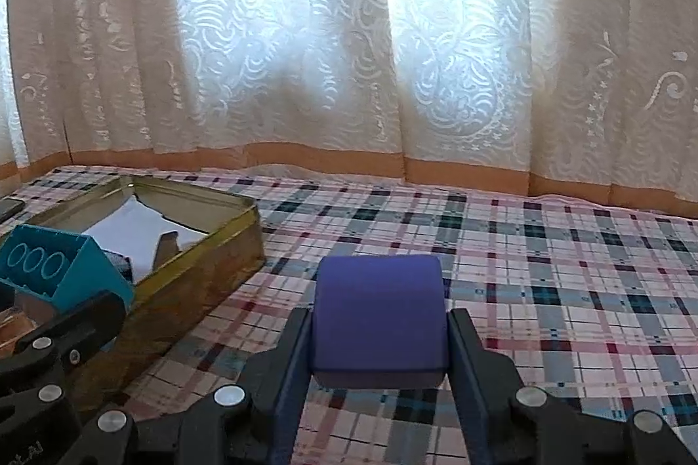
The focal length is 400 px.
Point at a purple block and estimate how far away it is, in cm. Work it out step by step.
Position in the image: (380, 332)
Endpoints: (312, 322), (445, 322)
Size in the image = 445 - 312 = 133 px
Actual size ≈ 3.8 cm
Distance = focal length × actual size / size in the image = 400 × 3.8 / 133 = 11.4 cm
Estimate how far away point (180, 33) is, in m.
0.42
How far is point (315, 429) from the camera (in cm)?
18.0
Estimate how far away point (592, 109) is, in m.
0.38
